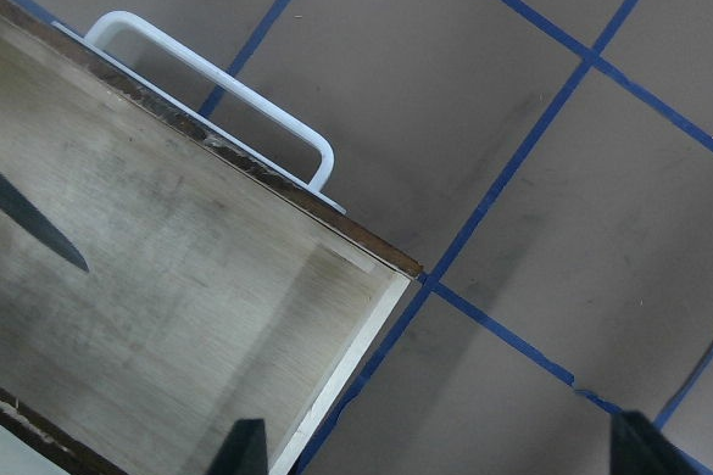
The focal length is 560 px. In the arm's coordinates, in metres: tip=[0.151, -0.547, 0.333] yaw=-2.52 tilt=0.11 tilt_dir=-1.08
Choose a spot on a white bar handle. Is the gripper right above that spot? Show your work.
White bar handle: pixel (117, 21)
Spot straight below the gripper: (403, 291)
Gap right in the image ~ -0.173 m
Gap up in the image ~ 0.184 m
Image right, in the arm's axes = (cos(yaw), sin(yaw)) = (cos(-2.52), sin(-2.52)) = (-0.813, -0.582)
Image up, in the arm's axes = (-sin(yaw), cos(yaw)) = (0.582, -0.813)
Move = gap right * image right + gap up * image up = -0.173 * (-0.813, -0.582) + 0.184 * (0.582, -0.813) = (0.248, -0.049) m
Target = tip + move = (0.151, -0.547) + (0.248, -0.049) = (0.399, -0.596) m
Distance to move = sqrt(0.248**2 + (-0.049)**2) = 0.253 m
Lined up (within 0.02 m)? 0.253 >= 0.02, so no
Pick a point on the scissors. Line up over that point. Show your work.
Scissors: pixel (15, 204)
Spot straight below the gripper: (403, 291)
Gap right in the image ~ -0.235 m
Gap up in the image ~ 0.075 m
Image right, in the arm's axes = (cos(yaw), sin(yaw)) = (cos(-2.52), sin(-2.52)) = (-0.813, -0.582)
Image up, in the arm's axes = (-sin(yaw), cos(yaw)) = (0.582, -0.813)
Move = gap right * image right + gap up * image up = -0.235 * (-0.813, -0.582) + 0.075 * (0.582, -0.813) = (0.235, 0.076) m
Target = tip + move = (0.151, -0.547) + (0.235, 0.076) = (0.386, -0.471) m
Distance to move = sqrt(0.235**2 + 0.076**2) = 0.247 m
Already lined up (within 0.02 m)? 0.247 >= 0.02, so no
